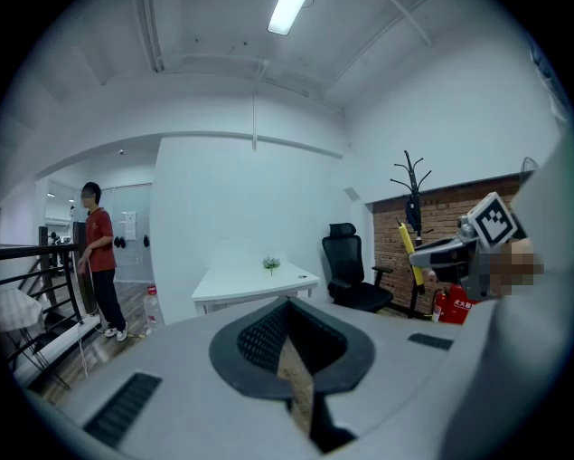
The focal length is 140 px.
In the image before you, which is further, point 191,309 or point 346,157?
point 346,157

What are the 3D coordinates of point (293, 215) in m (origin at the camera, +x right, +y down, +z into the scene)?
(0.071, -0.168, 1.524)

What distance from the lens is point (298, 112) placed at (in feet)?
5.10

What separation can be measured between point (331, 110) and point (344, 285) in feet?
8.45

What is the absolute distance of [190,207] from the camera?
1142mm

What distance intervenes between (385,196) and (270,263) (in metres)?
1.55

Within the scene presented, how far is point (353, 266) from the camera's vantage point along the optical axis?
4.830 ft

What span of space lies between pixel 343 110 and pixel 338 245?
91.84 inches

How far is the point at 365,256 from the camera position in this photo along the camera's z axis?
174.6cm

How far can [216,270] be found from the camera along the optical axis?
1.17m

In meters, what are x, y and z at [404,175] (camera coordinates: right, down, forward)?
(1.329, -0.618, 1.197)

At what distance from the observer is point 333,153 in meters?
1.75

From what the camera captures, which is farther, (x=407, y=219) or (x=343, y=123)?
(x=343, y=123)

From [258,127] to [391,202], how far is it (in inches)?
74.90

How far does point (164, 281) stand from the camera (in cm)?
102.1

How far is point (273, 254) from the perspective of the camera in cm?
142.5

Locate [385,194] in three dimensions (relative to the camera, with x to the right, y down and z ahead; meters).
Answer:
(1.215, -0.440, 1.440)

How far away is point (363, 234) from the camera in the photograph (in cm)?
173.5

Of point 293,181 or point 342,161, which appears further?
point 342,161

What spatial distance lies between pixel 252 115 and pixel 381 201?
6.406ft

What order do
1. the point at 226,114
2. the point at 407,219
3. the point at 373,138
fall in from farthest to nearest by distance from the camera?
the point at 373,138
the point at 226,114
the point at 407,219

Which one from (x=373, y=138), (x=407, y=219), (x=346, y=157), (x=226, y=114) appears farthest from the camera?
(x=346, y=157)

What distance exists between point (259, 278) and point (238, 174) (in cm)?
104.1
